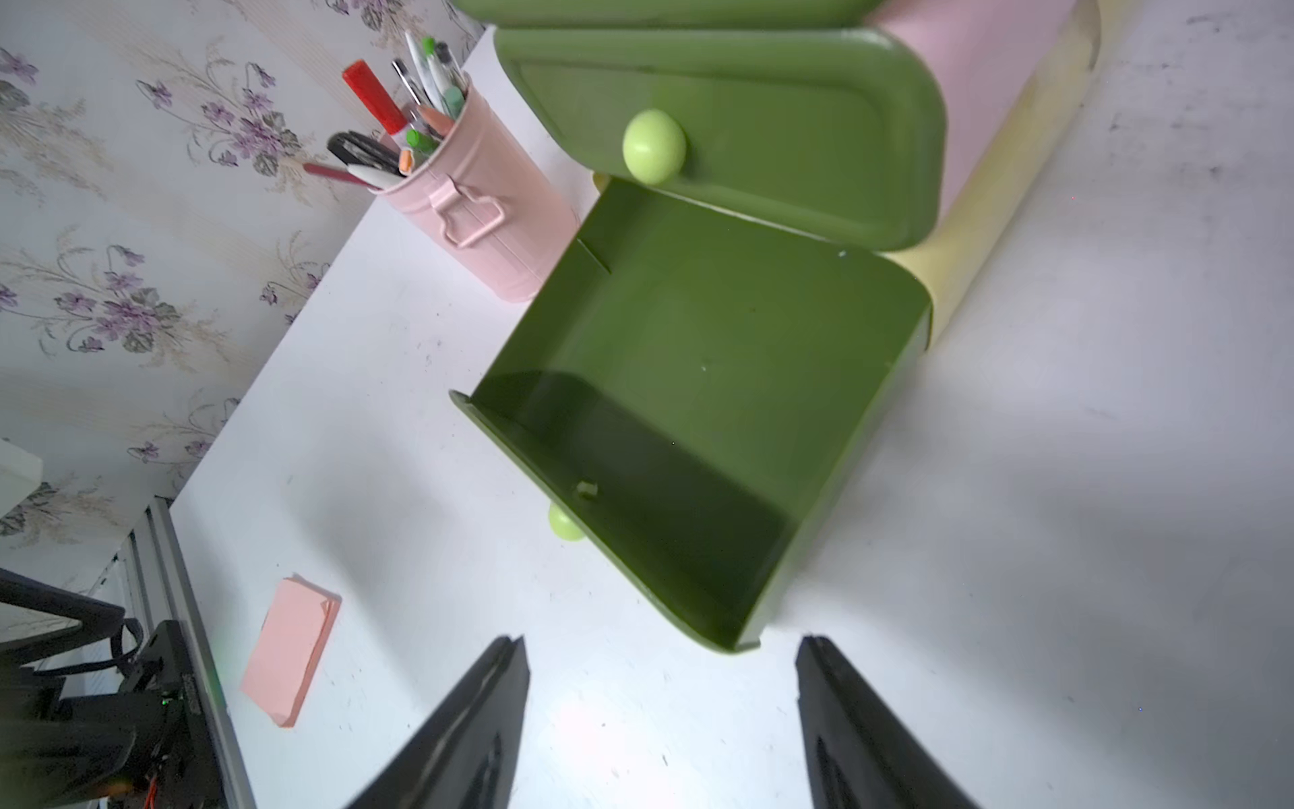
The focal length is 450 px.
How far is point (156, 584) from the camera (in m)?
0.46
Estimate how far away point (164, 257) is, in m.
0.49
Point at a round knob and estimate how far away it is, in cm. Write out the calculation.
Position in the image: (654, 133)
Opposite edges: (623, 147), (686, 147)
Span in the image = 686 - 623 = 63 px
Actual span: about 2.3 cm
Distance = focal length * actual span / span in the image = 450 * 2.3 / 63 = 16.4 cm
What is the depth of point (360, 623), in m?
0.31
